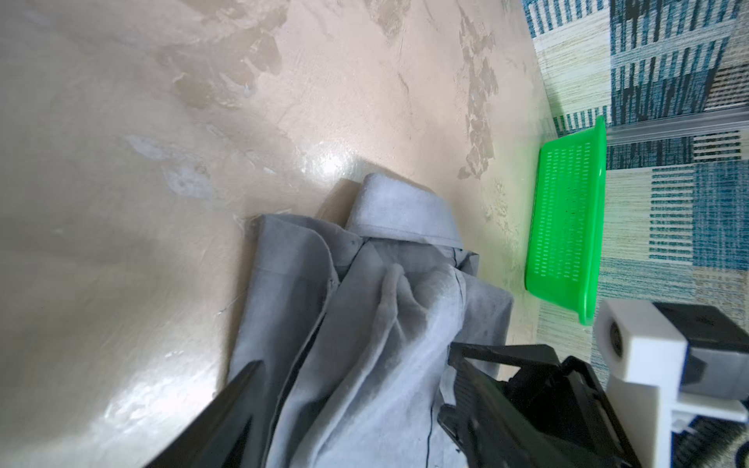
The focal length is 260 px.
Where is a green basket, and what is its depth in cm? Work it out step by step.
Location: (563, 265)
Endpoints: (559, 305), (576, 132)
Apparent size = sqrt((576 - 559)^2 + (305 - 132)^2) = 174 px
True size ≈ 31.2 cm
Depth = focal length * true size / apparent size = 260 * 31.2 / 174 = 46.6 cm
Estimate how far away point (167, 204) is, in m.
0.11
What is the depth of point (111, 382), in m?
0.10
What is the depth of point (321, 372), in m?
0.13
